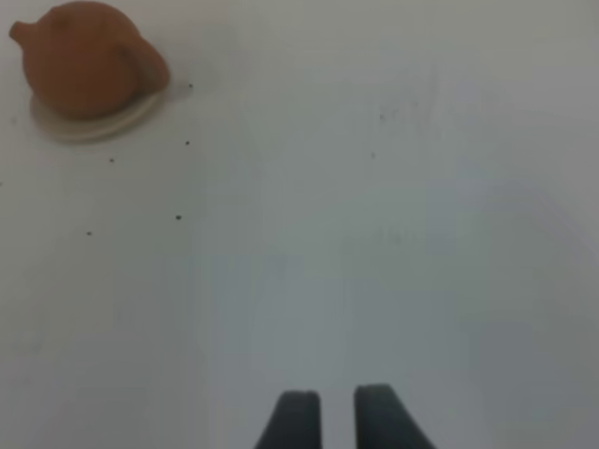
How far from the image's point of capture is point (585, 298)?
385 mm

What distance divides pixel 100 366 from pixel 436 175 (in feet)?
0.766

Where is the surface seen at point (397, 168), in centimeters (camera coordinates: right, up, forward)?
(6.3, 3.6, 46.8)

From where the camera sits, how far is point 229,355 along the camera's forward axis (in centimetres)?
40.6

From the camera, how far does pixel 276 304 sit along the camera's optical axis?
421 mm

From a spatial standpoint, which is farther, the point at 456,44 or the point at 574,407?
the point at 456,44

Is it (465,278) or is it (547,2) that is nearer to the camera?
(465,278)

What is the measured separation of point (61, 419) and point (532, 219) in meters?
0.290

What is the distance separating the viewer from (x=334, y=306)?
0.412 m

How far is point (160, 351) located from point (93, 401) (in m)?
0.044

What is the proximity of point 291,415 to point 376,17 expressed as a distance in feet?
1.661

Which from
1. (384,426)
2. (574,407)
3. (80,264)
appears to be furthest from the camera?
(80,264)

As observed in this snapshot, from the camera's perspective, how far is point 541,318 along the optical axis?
0.383 m

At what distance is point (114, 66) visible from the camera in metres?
0.520

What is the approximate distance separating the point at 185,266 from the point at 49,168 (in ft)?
0.509

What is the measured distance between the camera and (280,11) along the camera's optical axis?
0.601 meters

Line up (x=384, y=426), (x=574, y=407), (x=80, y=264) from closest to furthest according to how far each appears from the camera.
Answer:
(x=384, y=426) → (x=574, y=407) → (x=80, y=264)

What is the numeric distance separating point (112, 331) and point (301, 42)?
0.895 feet

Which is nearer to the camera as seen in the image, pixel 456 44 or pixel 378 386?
pixel 378 386

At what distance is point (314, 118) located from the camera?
0.513 m

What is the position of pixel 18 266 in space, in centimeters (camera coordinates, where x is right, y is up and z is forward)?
(-18.5, -2.8, 48.3)

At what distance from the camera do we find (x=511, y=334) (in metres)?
0.381

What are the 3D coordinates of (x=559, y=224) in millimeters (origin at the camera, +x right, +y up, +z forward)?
(149, 0, 417)
